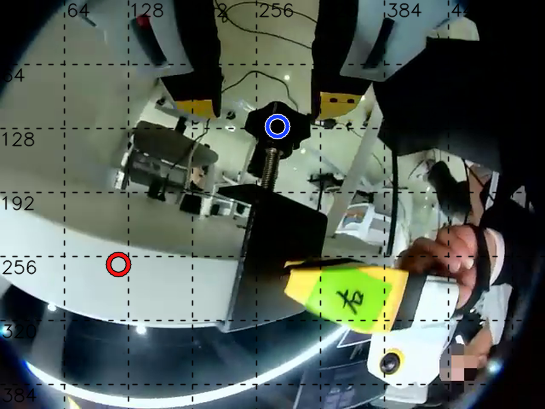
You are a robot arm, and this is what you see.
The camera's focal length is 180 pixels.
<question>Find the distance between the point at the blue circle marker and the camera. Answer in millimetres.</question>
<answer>90</answer>
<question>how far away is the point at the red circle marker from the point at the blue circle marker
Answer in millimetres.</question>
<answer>93</answer>
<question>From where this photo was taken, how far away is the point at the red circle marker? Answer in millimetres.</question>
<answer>35</answer>
